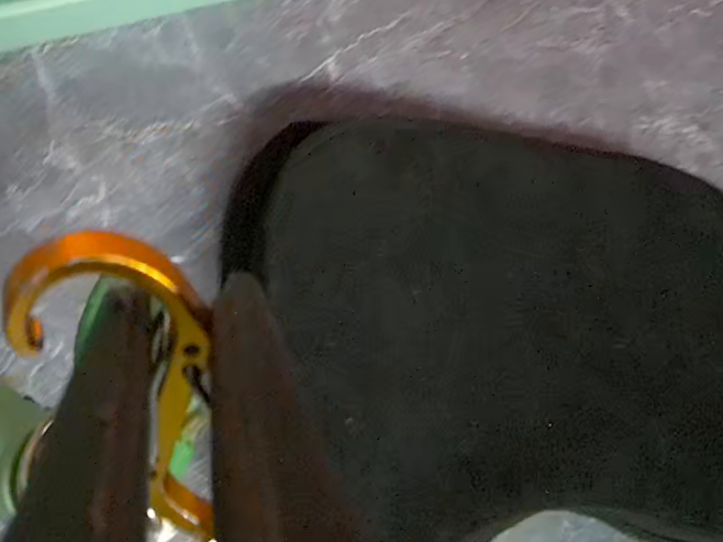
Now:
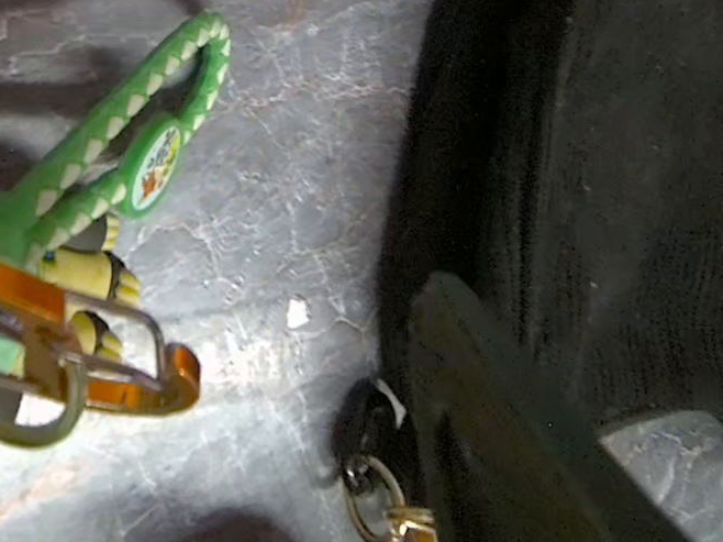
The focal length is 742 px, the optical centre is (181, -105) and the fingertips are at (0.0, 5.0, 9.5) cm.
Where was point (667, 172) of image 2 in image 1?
[443, 307]
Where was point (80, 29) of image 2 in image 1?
out of view
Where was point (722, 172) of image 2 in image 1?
[502, 290]
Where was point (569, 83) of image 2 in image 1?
[284, 270]
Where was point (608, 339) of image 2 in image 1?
[426, 471]
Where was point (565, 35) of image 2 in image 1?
[267, 237]
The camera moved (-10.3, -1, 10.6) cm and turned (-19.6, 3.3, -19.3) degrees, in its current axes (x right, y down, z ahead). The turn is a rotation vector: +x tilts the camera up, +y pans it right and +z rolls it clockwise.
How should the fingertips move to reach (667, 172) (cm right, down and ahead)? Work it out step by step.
Match in image 1: (443, 307)
Lens distortion: small
Corrected for the turn = (443, 307) rotated by (19.6, -3.3, 19.3) degrees = (276, 65)
Disparity in x = 276 - 667 = -391 px
Pixels from centre = 276 - 181 = 95 px
Depth = (focal length × move right - pixels from centre × move ahead) / disparity = (742 × (-10.3) - 95 × 10.6) / (-391) = (-7642.6 - 1007) / (-391) = -8649.6 / (-391) = 22.1 cm
Right of the camera ≈ 14.5 cm
Down from the camera ≈ 7.7 cm
Offset = (right, down, depth) - fingertips = (14.5, 7.7, 22.1) - (0.0, 5.0, 9.5) = (14.5, 2.7, 12.6) cm
Is that point where the fingertips would close? no
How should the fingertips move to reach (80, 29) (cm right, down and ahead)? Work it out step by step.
Match in image 1: out of view, so can't triangulate
Depth by eye ≈ 17.5 cm
Right of the camera ≈ -2.4 cm
Down from the camera ≈ 2.9 cm
Offset = (right, down, depth) - fingertips = (-2.4, 2.9, 17.5) - (0.0, 5.0, 9.5) = (-2.4, -2.1, 8.0) cm
Is that point where the fingertips would close? no
